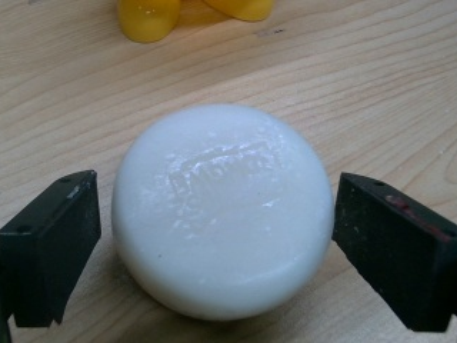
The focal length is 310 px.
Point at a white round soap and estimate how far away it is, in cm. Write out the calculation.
Location: (222, 199)
Edge pixels: (112, 212), (333, 212)
Size in the image = 333 - 112 = 221 px
Real size: about 5.7 cm
Distance = focal length * real size / size in the image = 310 * 5.7 / 221 = 8.0 cm
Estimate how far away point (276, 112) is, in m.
0.145
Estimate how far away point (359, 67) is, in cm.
16.2
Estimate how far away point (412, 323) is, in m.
0.067
